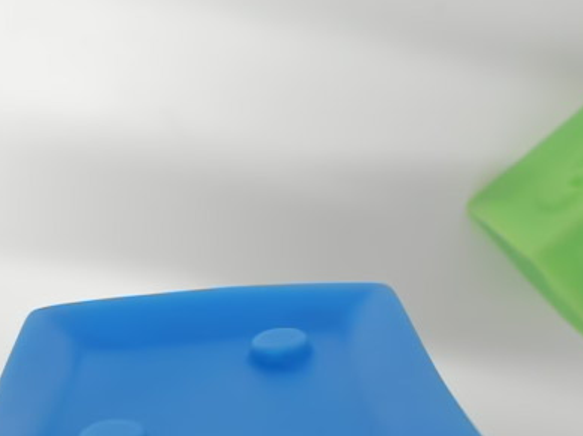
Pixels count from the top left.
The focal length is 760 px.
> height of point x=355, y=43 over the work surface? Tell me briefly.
Its height is 0 mm.
